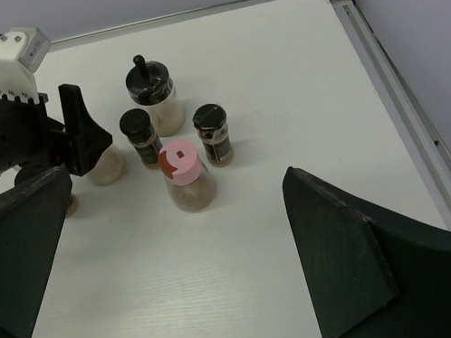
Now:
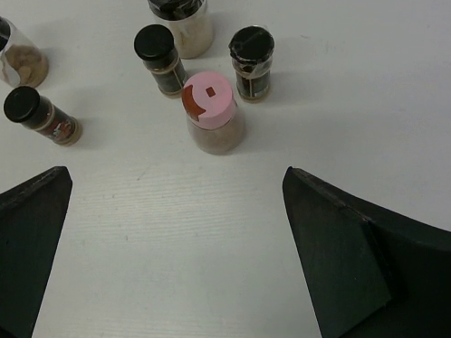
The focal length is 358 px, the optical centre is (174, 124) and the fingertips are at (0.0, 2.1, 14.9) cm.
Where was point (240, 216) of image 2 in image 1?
[219, 263]
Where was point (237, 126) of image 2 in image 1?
[208, 186]
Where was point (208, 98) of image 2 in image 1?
[178, 159]
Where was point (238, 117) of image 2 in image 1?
[208, 179]
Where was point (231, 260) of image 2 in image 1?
[214, 304]
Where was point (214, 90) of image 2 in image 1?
[183, 153]
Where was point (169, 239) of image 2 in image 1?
[158, 291]
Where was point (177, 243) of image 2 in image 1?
[166, 294]
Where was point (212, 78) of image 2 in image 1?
[181, 144]
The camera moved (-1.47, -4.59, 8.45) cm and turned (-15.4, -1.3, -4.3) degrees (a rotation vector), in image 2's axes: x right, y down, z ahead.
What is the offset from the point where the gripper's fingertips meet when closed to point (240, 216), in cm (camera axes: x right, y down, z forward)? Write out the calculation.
Same point in image 1: (219, 263)
Lens distortion: small
Corrected for the turn = (219, 263) rotated by (15.4, 1.3, 4.3) degrees = (218, 164)
Shift in y = 164 - 216 = -52 px
Pixels from centre = 164 - 124 = 40 px
Depth = (focal length * move down - pixels from centre * move ahead) / shift = (358 * (-4.59) - 40 * 8.45) / (-52) = (-1643.22 - 338) / (-52) = -1981.22 / (-52) = 38.1 cm
Right of the camera = (x - centre x) * depth / focal length = (240 - 174) * 38.1 / 358 = 7.0 cm
Down from the camera = (y - centre y) * depth / focal length = (216 - 124) * 38.1 / 358 = 9.8 cm
From the fingertips = (right, down, depth) - fingertips = (7.0, 9.8, 38.1) - (0.0, 2.1, 14.9) = (7.0, 7.7, 23.2) cm
Between the fingers? no
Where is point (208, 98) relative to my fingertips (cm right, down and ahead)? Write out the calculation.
Same point in image 1: (178, 159)
Lens distortion: small
Corrected for the turn = (178, 159) rotated by (15.4, 1.3, 4.3) degrees = (187, 63)
Shift in y = 63 - 98 = -35 px
Pixels from centre = 63 - 124 = -61 px
Depth = (focal length * move down - pixels from centre * move ahead) / shift = (358 * (-4.59) - (-61) * 8.45) / (-35) = (-1643.22 - (-515.45)) / (-35) = -1127.77 / (-35) = 32.2 cm
Right of the camera = (x - centre x) * depth / focal length = (208 - 174) * 32.2 / 358 = 3.1 cm
Down from the camera = (y - centre y) * depth / focal length = (98 - 124) * 32.2 / 358 = -2.3 cm
From the fingertips = (right, down, depth) - fingertips = (3.1, -2.3, 32.2) - (0.0, 2.1, 14.9) = (3.1, -4.4, 17.3) cm
Between the fingers? no
